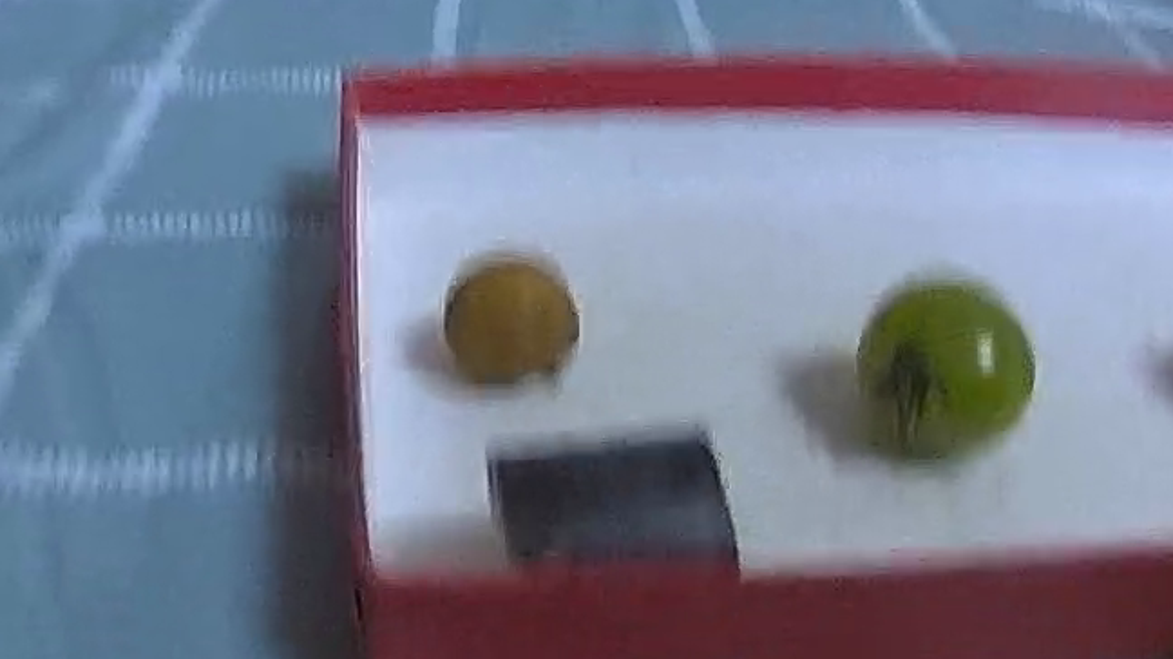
[request] If the small yellow-brown round fruit at (x=511, y=314) should be pushed away from the green oval fruit at (x=944, y=355), do the fingers go on its left or right side in the camera image?
[reply] Right
[request] Suppose someone exchanges the positions of the small yellow-brown round fruit at (x=511, y=314) and the green oval fruit at (x=944, y=355); where would the green oval fruit at (x=944, y=355) sit relative to the small yellow-brown round fruit at (x=511, y=314) in the photo, right or left?
[reply] Left
